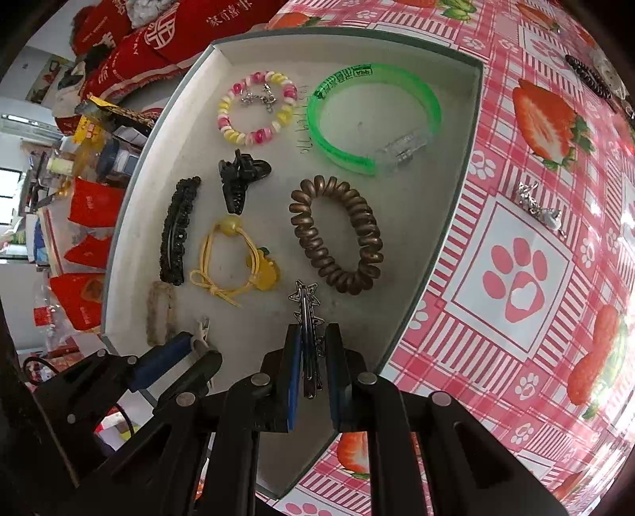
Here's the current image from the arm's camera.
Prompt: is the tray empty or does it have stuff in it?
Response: has stuff in it

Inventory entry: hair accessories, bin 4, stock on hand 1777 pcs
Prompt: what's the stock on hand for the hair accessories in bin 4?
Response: Stock on hand is 1777 pcs.

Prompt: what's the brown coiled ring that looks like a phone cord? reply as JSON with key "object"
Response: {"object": "spiral hair tie"}

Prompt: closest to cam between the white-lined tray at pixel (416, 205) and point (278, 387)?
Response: point (278, 387)

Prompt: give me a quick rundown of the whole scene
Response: A white tray with a grey-green rim holds hair accessories and bracelets, including a bead bracelet, a coiled brown hair tie and a green bangle. It sits on a pink checked tablecloth printed with strawberries and paw prints. Black gripper fingers reach in from the bottom, and there's clutter with red packages on the left.

